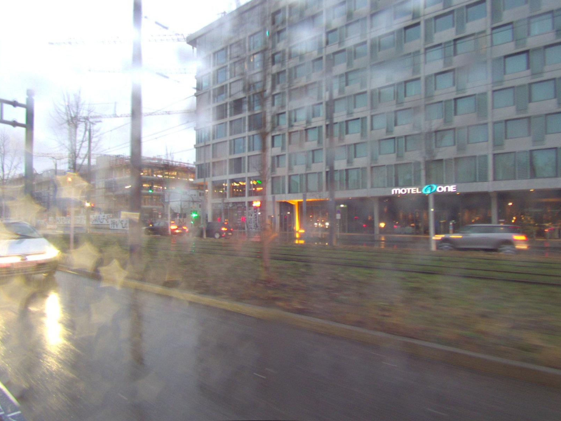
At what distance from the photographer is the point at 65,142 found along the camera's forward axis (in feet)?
46.1

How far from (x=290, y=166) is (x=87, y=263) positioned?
37.3 metres

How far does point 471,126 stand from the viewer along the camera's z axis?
33.7 m

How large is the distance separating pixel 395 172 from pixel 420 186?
3132mm

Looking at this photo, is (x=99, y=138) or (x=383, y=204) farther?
(x=383, y=204)

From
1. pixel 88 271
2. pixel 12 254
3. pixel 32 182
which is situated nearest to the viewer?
pixel 12 254

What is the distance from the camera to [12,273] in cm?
798

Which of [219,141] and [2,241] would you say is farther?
[219,141]

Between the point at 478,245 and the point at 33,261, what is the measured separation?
1726 cm

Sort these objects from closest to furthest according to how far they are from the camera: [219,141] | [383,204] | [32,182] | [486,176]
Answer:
[32,182] < [486,176] < [383,204] < [219,141]

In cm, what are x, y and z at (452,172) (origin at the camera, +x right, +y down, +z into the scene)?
(1642, -356, 3436)

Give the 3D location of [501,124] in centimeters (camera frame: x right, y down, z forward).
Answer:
(1954, -740, 3196)

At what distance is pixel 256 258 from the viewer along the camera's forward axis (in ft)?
39.2

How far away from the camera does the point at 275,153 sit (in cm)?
4810

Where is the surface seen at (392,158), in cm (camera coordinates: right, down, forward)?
(1197, -540, 3800)

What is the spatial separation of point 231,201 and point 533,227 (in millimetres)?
38409

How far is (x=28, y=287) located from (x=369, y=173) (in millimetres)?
35817

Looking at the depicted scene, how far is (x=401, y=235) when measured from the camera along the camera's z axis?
39.4 m

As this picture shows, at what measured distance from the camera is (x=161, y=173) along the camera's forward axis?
28.0 meters

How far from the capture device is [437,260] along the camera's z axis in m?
11.4

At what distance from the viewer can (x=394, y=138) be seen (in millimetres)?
37928

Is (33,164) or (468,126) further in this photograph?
(468,126)

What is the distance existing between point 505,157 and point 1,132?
38.3m
